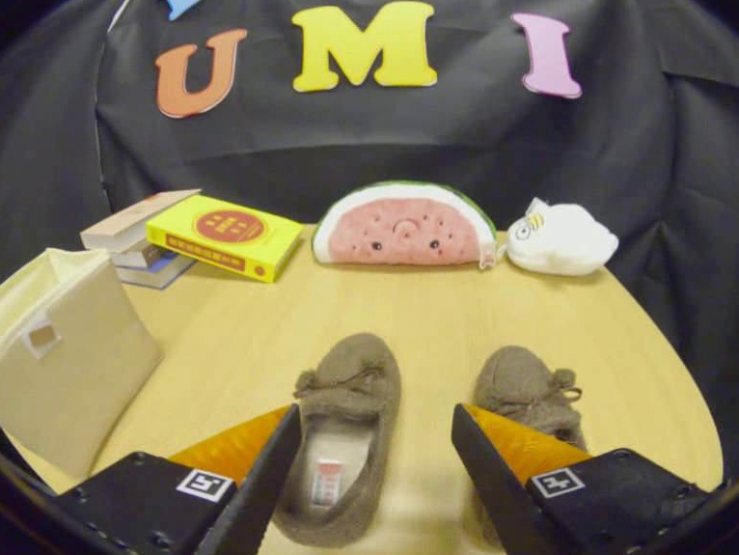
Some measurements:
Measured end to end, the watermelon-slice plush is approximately 27.7 centimeters.
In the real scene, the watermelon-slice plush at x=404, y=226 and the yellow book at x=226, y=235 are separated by 30.7 centimeters, point to point.
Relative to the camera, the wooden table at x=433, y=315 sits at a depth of 40.4 centimeters.
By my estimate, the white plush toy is 43.4 centimeters from the camera.
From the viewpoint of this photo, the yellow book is 48.9 centimeters away.
